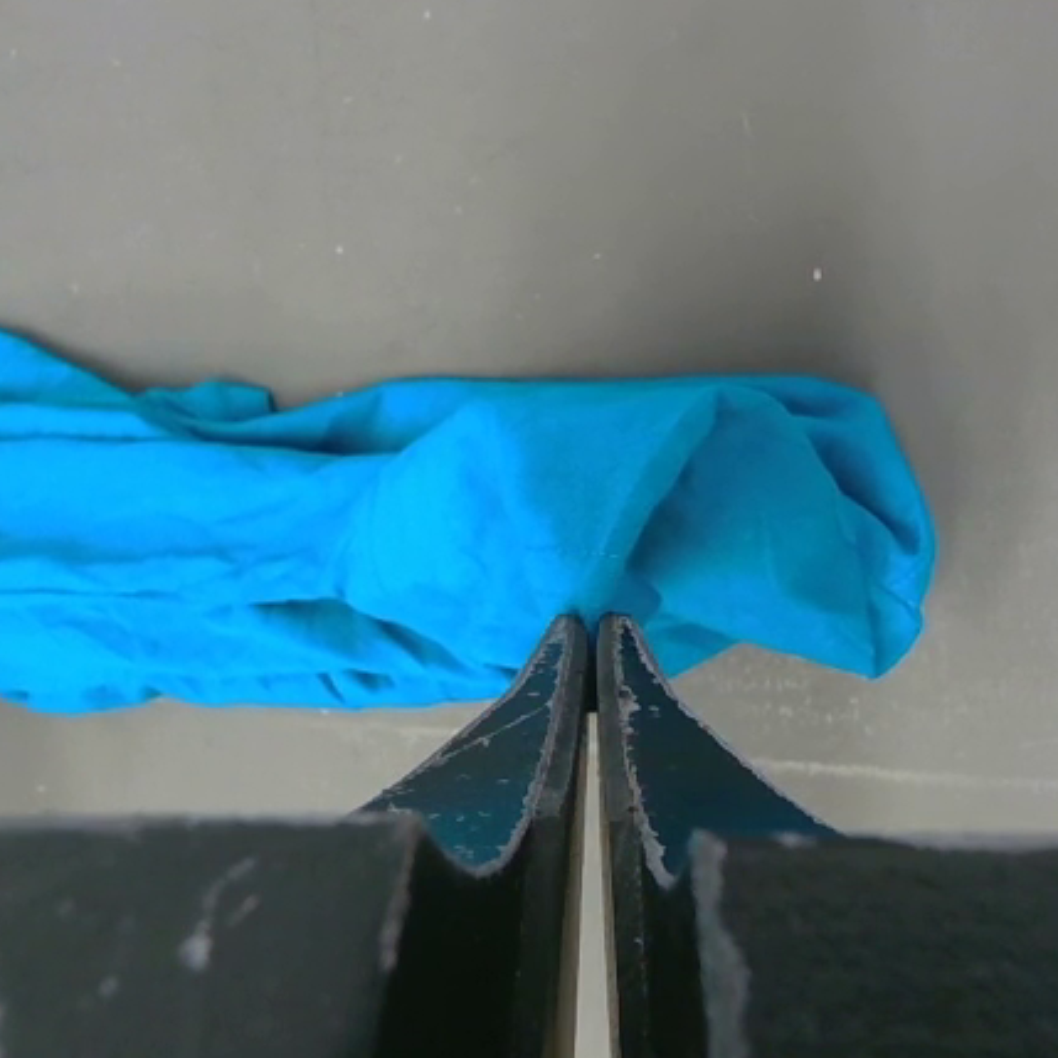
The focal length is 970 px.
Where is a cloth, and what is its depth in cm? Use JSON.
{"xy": [67, 543], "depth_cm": 32.8}
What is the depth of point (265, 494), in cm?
30.3
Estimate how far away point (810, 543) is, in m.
0.200
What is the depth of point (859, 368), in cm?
26.6
